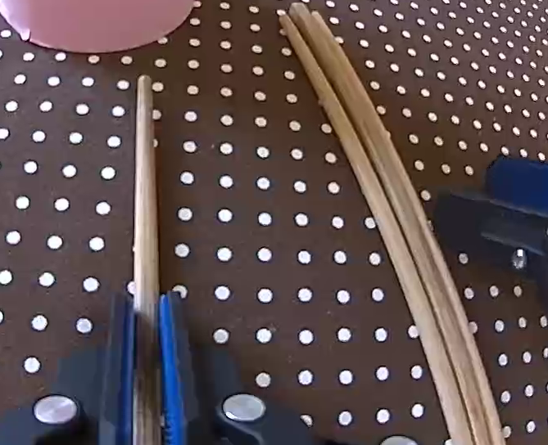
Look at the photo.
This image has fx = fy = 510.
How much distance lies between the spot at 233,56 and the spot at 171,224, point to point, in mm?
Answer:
I get 72 millimeters.
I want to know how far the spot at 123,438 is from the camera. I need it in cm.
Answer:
The camera is 7.5 centimeters from the spot at 123,438.
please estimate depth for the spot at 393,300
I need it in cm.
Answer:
14.9 centimeters from the camera.
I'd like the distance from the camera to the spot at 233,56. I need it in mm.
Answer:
It's roughly 176 millimeters from the lens.
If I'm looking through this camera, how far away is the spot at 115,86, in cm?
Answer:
Around 15.7 centimeters.
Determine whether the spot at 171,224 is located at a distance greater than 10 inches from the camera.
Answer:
No.
